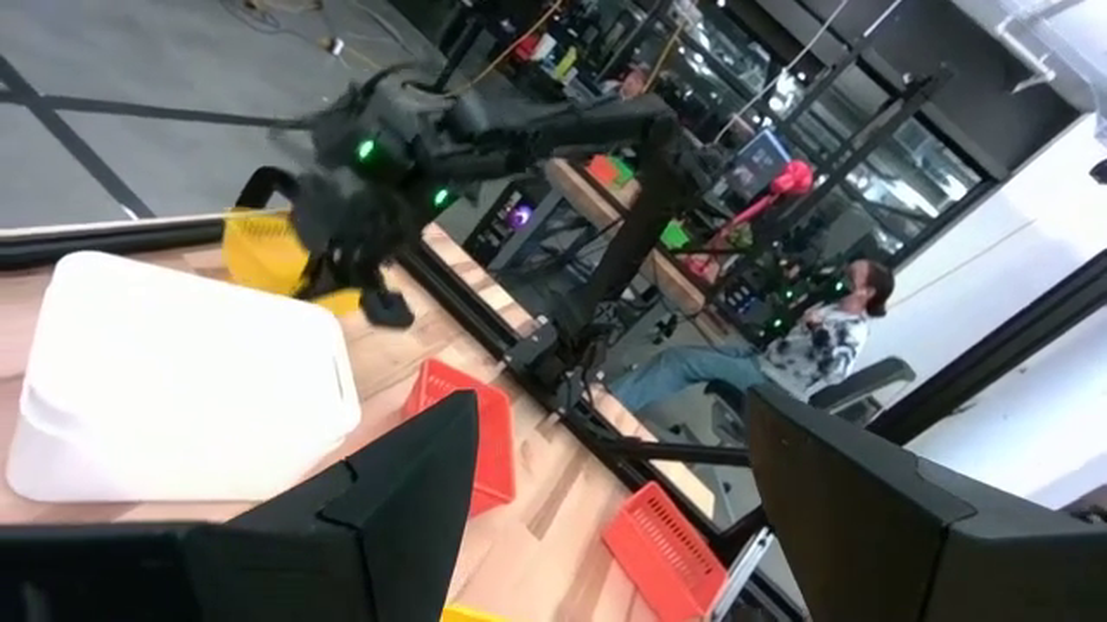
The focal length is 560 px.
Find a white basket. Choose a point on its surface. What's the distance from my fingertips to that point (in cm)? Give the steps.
Where the fingertips would meet: pixel (611, 414), depth ≈ 11.0 cm
White basket: pixel (191, 405), depth ≈ 34.5 cm
Ahead = object depth − fingertip depth = 34.5 − 11.0 = 23.5 cm
Right of the fingertips ≈ -23.9 cm
Down from the fingertips ≈ 3.6 cm
Distance = √(ahead² + right² + down²) = √(23.5² + (-23.9)² + 3.6²) = 33.7 cm
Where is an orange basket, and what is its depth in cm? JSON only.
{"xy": [654, 543], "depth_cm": 73.1}
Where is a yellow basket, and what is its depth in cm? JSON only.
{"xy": [279, 268], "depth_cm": 55.3}
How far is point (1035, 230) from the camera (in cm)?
437.4
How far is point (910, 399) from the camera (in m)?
0.699
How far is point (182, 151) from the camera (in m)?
2.007
